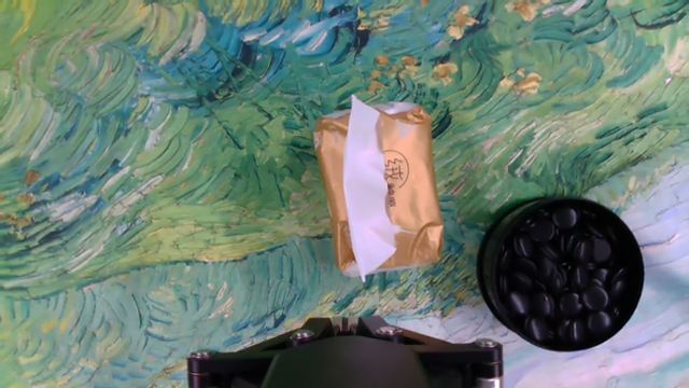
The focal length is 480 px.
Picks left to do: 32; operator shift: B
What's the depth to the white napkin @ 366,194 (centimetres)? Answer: 35.8 cm.
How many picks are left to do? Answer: 32 picks
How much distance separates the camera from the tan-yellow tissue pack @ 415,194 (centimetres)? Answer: 39.2 cm.
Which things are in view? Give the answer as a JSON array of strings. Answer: ["gold tissue pack", "round black container", "shiny black pieces", "painted-pattern surface", "black gripper"]
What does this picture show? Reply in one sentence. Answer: A gold pack of tissues and a round black container full of shiny black pieces sit on a surface with a colorful, swirling painted pattern, with a black gripper at the bottom edge.
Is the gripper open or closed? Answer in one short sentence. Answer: The gripper looks closed.
